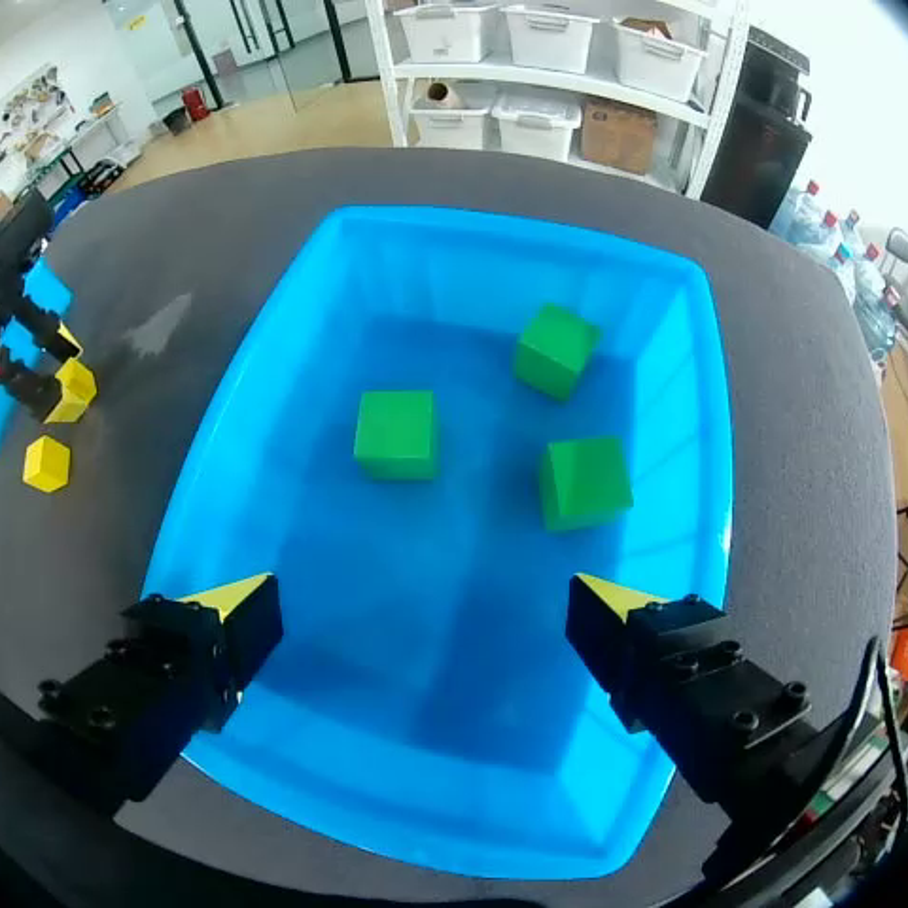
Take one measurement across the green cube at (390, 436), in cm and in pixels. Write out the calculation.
Physical size: about 3.1 cm
Edge pixels: (356, 436), (436, 436)
Apparent size = 436 - 356 = 80 px
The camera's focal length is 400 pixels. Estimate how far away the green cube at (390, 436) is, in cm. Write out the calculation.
Depth = focal length * physical size / apparent size = 400 * 3.1 / 80 = 15.5 cm
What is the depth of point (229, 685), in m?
0.068
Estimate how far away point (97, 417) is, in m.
0.224
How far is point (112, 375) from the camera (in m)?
0.237
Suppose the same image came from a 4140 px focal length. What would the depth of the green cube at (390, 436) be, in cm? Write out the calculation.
Depth = focal length * physical size / apparent size = 4140 * 3.1 / 80 = 160.4 cm
